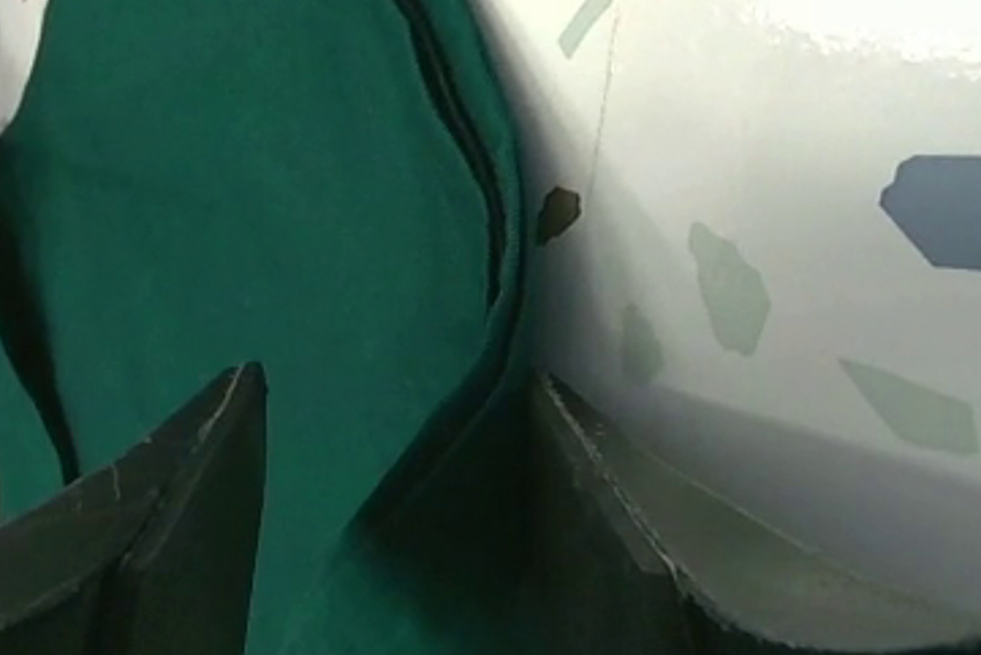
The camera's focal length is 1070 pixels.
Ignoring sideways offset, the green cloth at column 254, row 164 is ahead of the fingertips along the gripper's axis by 65 millimeters.
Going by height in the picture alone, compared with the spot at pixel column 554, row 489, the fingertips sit higher.
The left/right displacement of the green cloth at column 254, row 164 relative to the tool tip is 27 millimeters left.
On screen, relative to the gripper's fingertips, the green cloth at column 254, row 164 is higher.
